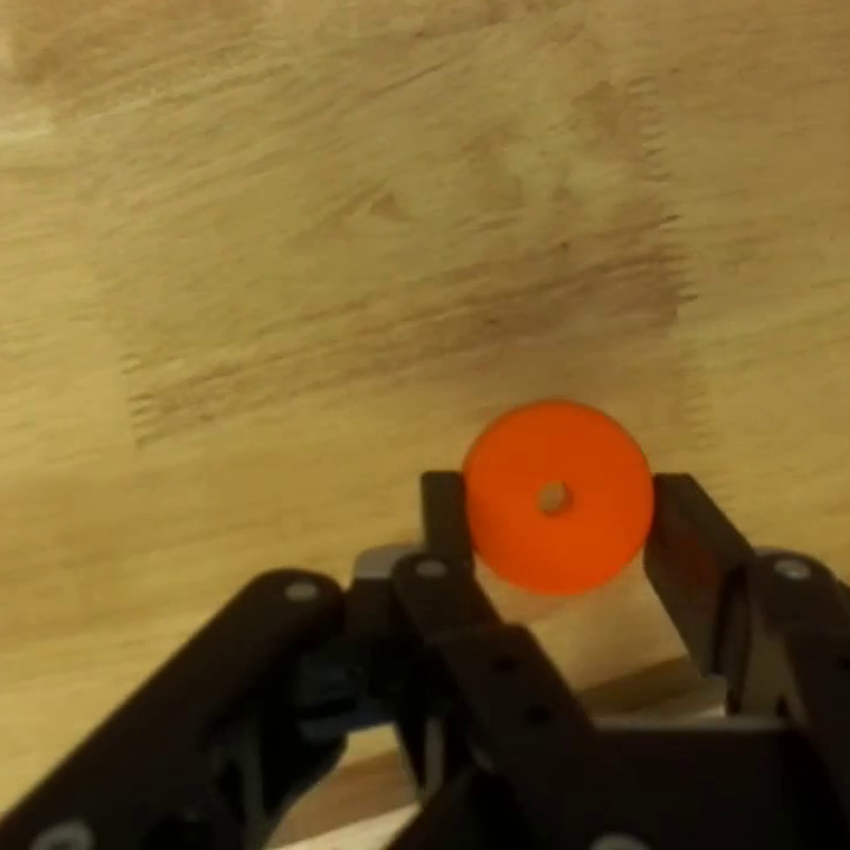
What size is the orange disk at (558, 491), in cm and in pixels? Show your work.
True size: about 3.5 cm
Endpoints: (558, 400), (558, 595)
Size in the image = 595 - 400 = 195 px
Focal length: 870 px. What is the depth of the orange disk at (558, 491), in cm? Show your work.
Depth = focal length * true size / size in the image = 870 * 3.5 / 195 = 15.6 cm
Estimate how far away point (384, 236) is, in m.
0.202
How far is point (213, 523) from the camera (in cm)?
20.6
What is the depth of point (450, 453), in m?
0.206
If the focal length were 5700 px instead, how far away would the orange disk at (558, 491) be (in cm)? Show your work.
Depth = focal length * true size / size in the image = 5700 * 3.5 / 195 = 102.3 cm
